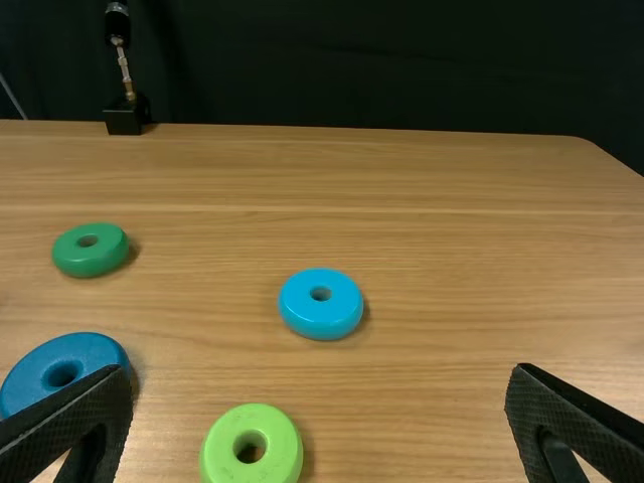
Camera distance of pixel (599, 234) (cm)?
Close to 41 cm.
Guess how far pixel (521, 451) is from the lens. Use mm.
About 88 mm from the camera.
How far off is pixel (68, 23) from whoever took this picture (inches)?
22 in from the camera.
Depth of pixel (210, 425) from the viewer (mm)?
Its depth is about 228 mm.
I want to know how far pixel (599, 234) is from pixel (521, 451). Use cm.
My estimate is 42 cm.
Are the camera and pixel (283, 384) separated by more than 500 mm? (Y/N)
N
